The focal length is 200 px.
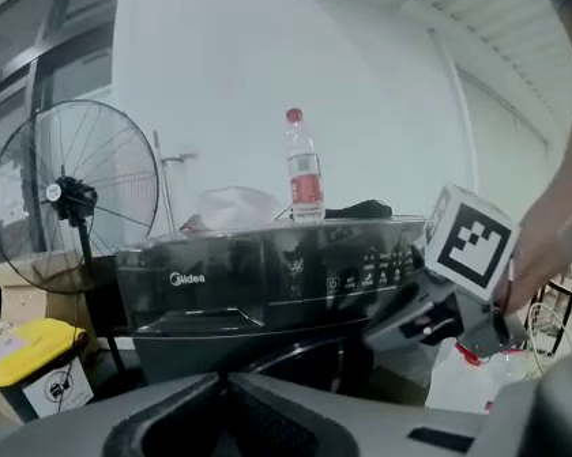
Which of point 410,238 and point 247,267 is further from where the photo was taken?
point 410,238

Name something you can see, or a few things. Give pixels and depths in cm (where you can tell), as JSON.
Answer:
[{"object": "yellow bin", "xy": [32, 365]}, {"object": "standing fan", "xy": [74, 196], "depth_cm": 52.1}]

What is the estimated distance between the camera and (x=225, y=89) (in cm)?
93.5

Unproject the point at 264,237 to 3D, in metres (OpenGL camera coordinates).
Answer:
(-0.025, -0.010, -0.249)

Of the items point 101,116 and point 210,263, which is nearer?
point 210,263

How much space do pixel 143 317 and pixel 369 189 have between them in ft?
3.928

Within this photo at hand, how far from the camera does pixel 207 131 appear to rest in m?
0.923

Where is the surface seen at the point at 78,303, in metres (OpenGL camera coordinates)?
(-1.230, -0.410, -0.763)

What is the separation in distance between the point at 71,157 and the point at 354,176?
6.054ft

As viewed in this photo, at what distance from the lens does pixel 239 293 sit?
0.245m

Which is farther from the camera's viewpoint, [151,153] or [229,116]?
[229,116]

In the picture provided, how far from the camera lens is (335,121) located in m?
1.094

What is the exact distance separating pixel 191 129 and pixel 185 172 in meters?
0.212

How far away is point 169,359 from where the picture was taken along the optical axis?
0.742 ft

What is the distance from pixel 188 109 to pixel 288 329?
1068 millimetres

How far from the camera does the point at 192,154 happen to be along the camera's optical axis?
90.8 cm

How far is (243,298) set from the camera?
0.807 feet

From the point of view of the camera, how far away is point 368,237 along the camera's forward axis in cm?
28.4
